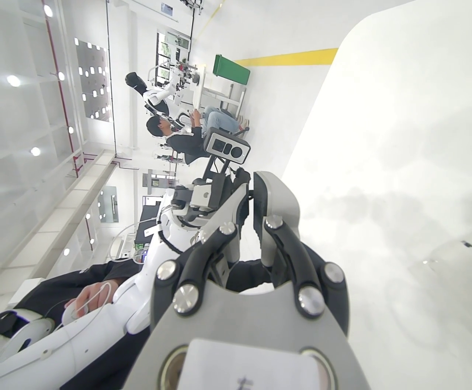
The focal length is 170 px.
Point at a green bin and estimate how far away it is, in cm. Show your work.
Location: (225, 68)
Edge pixels: (214, 63), (249, 75)
Apparent span = sqrt((249 - 214)^2 + (75 - 63)^2) = 37 px
True span: about 49.1 cm
Distance from the camera = focal length * true span / apparent span = 170 * 49.1 / 37 = 225.6 cm
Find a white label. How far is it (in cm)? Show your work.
Location: (214, 365)
Edge pixels: (184, 364), (316, 364)
Apparent span = 316 - 184 = 132 px
True span: about 3.5 cm
Distance from the camera = focal length * true span / apparent span = 170 * 3.5 / 132 = 4.5 cm
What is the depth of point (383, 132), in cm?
25.2
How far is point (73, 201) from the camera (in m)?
4.462
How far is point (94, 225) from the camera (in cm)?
505.4
